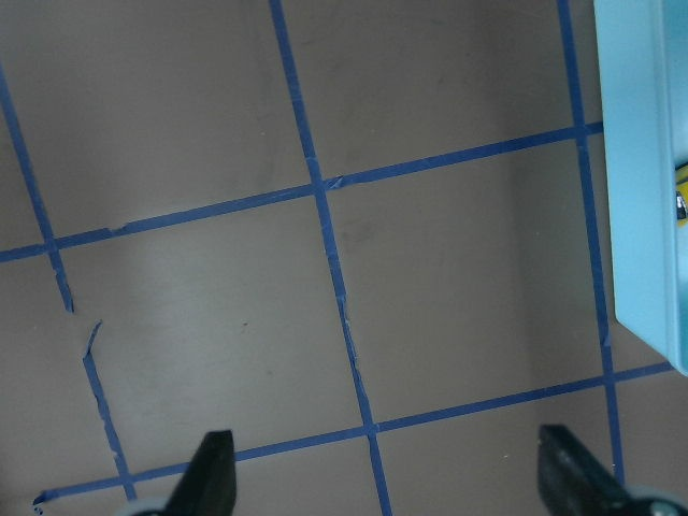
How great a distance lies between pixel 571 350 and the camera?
0.482 meters

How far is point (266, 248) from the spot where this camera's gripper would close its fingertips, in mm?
314

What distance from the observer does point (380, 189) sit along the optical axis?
448 mm

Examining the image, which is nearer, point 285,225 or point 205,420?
point 285,225

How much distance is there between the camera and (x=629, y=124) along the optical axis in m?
0.399

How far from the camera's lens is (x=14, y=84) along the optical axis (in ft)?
1.382

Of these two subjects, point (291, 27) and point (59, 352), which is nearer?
point (291, 27)

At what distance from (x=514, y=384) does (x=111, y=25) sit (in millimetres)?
485

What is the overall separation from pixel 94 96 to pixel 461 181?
0.327 metres

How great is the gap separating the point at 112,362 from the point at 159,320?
0.062 meters

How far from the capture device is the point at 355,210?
17.76 inches

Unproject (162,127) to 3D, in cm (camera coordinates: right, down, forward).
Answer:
(-15.9, -11.3, 43.2)

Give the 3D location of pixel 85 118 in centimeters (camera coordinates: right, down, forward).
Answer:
(-22.4, -12.0, 42.9)

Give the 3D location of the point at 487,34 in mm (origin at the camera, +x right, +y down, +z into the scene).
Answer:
(120, -190, 426)

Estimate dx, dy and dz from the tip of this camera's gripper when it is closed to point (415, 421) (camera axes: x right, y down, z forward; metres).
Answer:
(0.056, 0.104, 0.332)

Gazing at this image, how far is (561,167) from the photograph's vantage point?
0.449 meters

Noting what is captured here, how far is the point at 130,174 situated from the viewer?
0.439m

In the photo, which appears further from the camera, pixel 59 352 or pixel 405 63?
pixel 59 352

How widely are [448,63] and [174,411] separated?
1.337 ft

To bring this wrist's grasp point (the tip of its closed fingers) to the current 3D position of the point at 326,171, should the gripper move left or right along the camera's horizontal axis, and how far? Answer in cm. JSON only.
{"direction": "left", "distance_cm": 2.9}

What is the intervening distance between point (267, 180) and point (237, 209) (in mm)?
38

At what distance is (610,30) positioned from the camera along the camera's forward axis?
403mm

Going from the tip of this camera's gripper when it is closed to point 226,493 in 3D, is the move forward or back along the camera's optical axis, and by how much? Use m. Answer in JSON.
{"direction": "back", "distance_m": 0.024}

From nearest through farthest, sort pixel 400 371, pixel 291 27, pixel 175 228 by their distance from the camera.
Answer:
pixel 291 27 < pixel 175 228 < pixel 400 371

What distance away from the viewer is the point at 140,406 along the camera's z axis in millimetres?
480

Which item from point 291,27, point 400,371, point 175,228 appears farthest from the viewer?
point 400,371

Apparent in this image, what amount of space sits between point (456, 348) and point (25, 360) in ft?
1.336
